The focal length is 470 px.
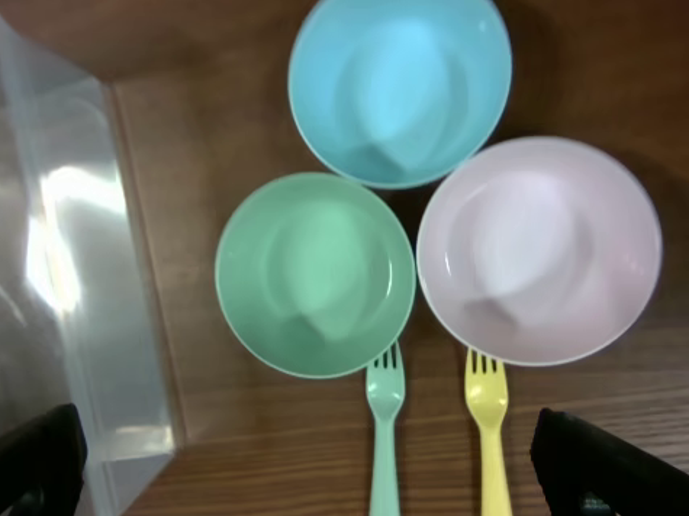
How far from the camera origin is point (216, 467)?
349 millimetres

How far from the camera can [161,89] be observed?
1.105 ft

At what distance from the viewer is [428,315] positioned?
0.312m

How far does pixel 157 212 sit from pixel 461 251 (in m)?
0.220

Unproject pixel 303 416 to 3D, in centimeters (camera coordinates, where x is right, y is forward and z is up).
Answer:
(-2.9, 33.3, -11.3)

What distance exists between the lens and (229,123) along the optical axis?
0.329 m

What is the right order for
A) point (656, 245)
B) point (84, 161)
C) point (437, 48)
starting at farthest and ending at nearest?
point (84, 161) → point (437, 48) → point (656, 245)

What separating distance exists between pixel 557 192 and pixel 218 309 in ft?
0.782

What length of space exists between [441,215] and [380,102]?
8.7 cm

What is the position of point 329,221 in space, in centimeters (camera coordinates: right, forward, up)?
(-1.0, 31.6, 2.5)

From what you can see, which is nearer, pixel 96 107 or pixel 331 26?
pixel 331 26

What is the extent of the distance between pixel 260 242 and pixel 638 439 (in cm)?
26.7

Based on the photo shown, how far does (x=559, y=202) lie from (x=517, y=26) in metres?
0.110

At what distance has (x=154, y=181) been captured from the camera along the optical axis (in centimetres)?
34.3

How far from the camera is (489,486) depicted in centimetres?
30.0

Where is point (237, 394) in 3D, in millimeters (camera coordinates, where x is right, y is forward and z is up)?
(-79, 342, -101)

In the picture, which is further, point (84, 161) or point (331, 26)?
point (84, 161)

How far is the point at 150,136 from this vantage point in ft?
1.119

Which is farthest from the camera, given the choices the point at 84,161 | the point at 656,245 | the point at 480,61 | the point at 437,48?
the point at 84,161

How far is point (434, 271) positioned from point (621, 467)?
8.47 inches

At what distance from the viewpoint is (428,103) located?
302mm

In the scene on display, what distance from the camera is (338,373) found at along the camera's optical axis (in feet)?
0.926
